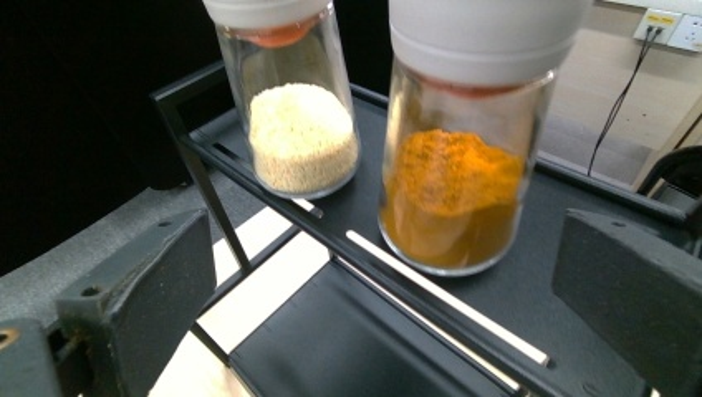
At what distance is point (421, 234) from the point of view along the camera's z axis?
6.01 inches

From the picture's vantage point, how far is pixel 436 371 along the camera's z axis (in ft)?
1.358

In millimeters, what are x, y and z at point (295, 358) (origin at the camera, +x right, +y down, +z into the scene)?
(-66, 194, 434)

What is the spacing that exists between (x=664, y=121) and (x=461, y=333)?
6.149 ft

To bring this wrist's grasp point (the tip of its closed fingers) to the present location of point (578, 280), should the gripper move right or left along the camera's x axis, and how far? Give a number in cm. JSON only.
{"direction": "right", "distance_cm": 4.5}

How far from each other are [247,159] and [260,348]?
29.3 cm

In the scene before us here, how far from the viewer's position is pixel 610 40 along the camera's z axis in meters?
1.444

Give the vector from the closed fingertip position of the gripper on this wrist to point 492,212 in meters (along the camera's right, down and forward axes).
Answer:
(0.046, -0.001, 0.026)

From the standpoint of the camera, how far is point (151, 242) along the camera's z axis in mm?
73

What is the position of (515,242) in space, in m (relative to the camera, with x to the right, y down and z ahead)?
(0.084, 0.022, 0.182)

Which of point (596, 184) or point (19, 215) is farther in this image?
point (19, 215)

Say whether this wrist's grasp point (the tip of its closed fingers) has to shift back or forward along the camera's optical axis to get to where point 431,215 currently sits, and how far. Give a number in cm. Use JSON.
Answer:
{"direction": "forward", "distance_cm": 3.2}

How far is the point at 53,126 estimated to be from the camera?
106.2 cm

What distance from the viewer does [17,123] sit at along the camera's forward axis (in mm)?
997

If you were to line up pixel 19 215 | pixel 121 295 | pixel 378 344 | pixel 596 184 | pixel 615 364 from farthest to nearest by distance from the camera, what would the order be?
pixel 19 215 → pixel 378 344 → pixel 596 184 → pixel 615 364 → pixel 121 295

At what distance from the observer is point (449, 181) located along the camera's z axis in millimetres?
133

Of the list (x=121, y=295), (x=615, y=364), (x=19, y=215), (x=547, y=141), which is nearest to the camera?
(x=121, y=295)

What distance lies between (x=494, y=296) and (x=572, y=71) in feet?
5.853

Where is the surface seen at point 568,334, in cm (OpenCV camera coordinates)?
(9.1, 5.7, 15.0)

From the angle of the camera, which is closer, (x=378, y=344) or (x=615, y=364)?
(x=615, y=364)

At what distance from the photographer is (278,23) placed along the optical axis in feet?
0.514

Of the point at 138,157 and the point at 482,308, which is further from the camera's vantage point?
the point at 138,157

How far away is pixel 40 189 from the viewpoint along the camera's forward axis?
1.127 meters

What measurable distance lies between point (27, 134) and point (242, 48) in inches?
48.63

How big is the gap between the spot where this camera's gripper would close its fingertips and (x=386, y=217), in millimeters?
58

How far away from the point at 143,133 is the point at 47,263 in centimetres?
64.2

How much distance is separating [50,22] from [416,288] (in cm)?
119.5
